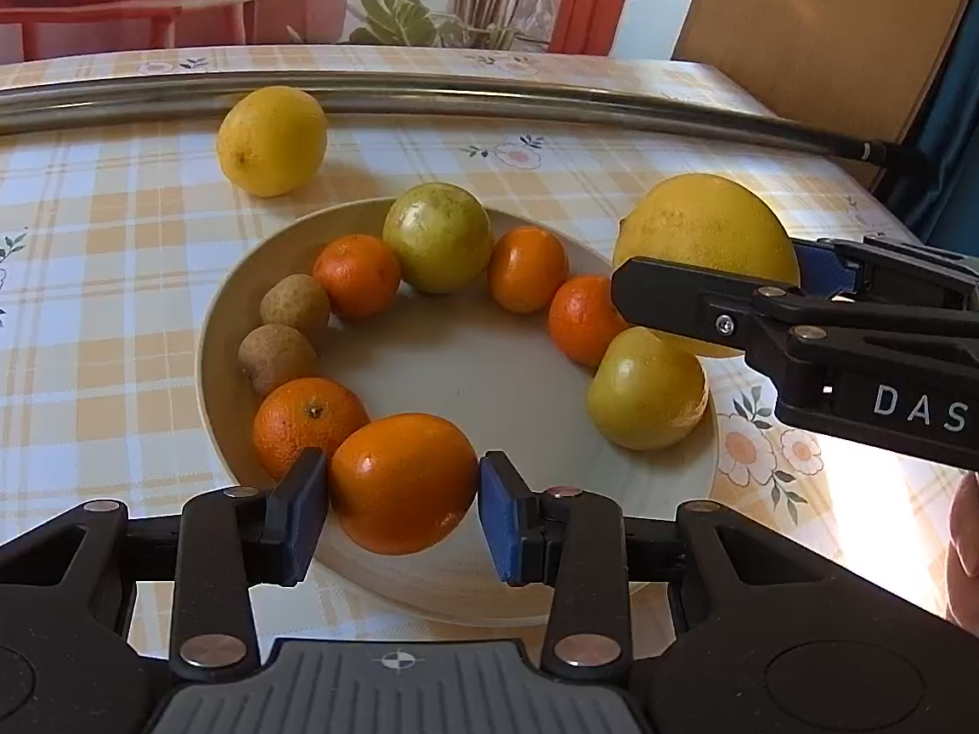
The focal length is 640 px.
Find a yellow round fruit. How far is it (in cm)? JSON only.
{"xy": [692, 219], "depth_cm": 16.7}
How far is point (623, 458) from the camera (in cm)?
23.3
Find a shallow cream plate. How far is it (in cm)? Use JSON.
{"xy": [455, 357], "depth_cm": 25.9}
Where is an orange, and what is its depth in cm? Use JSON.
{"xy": [404, 476], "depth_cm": 13.2}
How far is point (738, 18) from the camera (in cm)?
62.5
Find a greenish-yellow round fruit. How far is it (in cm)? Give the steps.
Location: (437, 231)
Endpoints: (414, 186), (465, 285)
Apparent size = √((465 - 414)² + (285 - 186)²) = 111 px
Physical size ≈ 4.6 cm
Depth = focal length × physical size / apparent size = 640 × 4.6 / 111 = 26.5 cm
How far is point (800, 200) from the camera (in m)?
0.436
